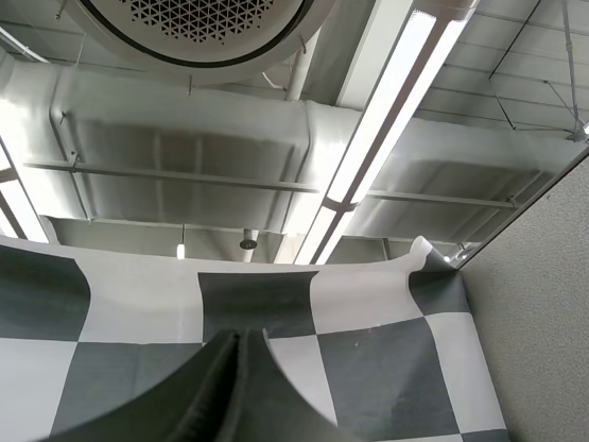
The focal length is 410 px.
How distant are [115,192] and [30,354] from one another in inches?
82.01

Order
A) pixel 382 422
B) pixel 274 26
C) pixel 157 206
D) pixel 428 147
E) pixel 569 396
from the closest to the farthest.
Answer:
pixel 569 396, pixel 382 422, pixel 274 26, pixel 428 147, pixel 157 206

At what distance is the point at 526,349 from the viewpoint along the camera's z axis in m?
0.47

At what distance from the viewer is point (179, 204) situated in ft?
8.13

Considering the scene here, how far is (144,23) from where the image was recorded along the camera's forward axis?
141.7cm

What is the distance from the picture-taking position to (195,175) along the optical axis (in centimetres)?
227.1

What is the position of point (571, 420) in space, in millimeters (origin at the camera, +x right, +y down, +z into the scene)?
(277, 199, 406)

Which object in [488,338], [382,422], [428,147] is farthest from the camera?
[428,147]

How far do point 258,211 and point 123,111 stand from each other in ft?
3.08

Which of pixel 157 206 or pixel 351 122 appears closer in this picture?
pixel 351 122

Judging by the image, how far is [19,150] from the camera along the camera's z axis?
2155 mm

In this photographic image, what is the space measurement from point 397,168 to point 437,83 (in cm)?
81.1

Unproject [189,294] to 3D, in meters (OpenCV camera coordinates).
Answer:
(-0.140, 0.098, 0.543)

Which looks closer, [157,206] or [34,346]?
[34,346]

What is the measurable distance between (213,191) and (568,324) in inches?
83.14

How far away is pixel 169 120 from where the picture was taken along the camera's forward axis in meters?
2.05

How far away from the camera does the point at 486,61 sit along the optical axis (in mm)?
2521

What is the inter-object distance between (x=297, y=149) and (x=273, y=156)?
138 millimetres

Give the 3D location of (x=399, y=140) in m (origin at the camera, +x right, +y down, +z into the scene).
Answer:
(0.549, -0.419, 2.172)

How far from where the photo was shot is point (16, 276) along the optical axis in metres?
0.52

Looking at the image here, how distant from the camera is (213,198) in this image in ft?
7.97

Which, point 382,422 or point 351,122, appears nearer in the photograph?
point 382,422

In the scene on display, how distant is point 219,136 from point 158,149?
0.34m
